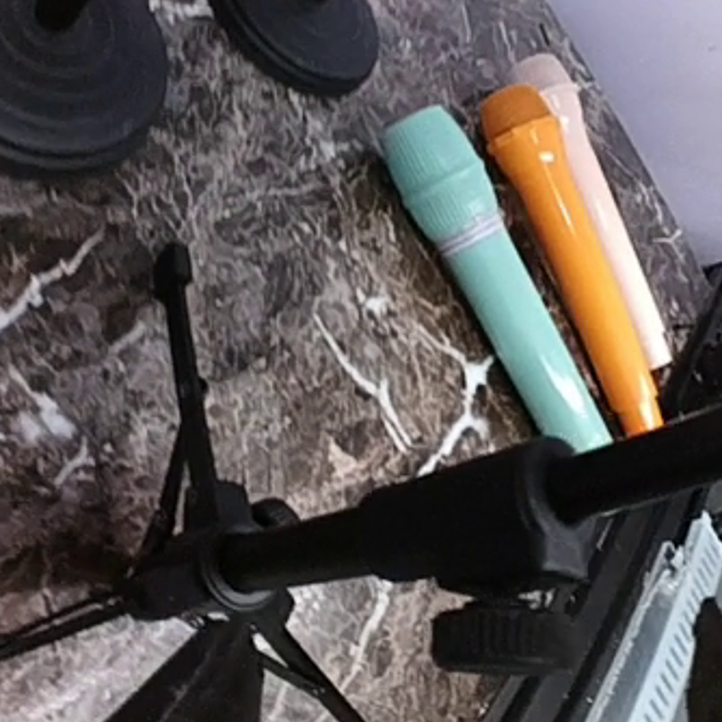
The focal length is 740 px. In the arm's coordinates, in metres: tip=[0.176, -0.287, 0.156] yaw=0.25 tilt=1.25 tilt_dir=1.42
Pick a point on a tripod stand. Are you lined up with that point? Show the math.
Tripod stand: pixel (176, 582)
Where the gripper would land if it went straight down: (458, 657)
Gap right in the picture ≈ -0.001 m
Gap up in the picture ≈ 0.021 m
Picture right, in the arm's axes = (cos(yaw), sin(yaw)) = (cos(0.25), sin(0.25)) = (0.969, 0.247)
Picture up, in the arm's axes = (-sin(yaw), cos(yaw)) = (-0.247, 0.969)
Move = gap right * picture right + gap up * picture up = -0.001 * (0.969, 0.247) + 0.021 * (-0.247, 0.969) = (-0.006, 0.020) m
Goal = tip + move = (0.176, -0.287) + (-0.006, 0.020) = (0.170, -0.267) m
Distance to move = sqrt((-0.006)^2 + 0.020^2) = 0.021 m
Lined up (within 0.02 m)? 0.021 >= 0.02, so no
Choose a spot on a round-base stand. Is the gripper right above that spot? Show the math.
Round-base stand: pixel (318, 48)
Where the gripper would land if it went straight down: (458, 657)
Gap right in the picture ≈ 0.035 m (as if seen from straight overhead; perspective puts the point's pixel left of the landing spot)
Gap up in the picture ≈ 0.284 m
Picture right, in the arm's axes = (cos(yaw), sin(yaw)) = (cos(0.25), sin(0.25)) = (0.969, 0.247)
Picture up, in the arm's axes = (-sin(yaw), cos(yaw)) = (-0.247, 0.969)
Move = gap right * picture right + gap up * picture up = 0.035 * (0.969, 0.247) + 0.284 * (-0.247, 0.969) = (-0.036, 0.284) m
Goal = tip + move = (0.176, -0.287) + (-0.036, 0.284) = (0.140, -0.003) m
Distance to move = sqrt((-0.036)^2 + 0.284^2) = 0.286 m
Lined up (within 0.02 m)? 0.286 >= 0.02, so no
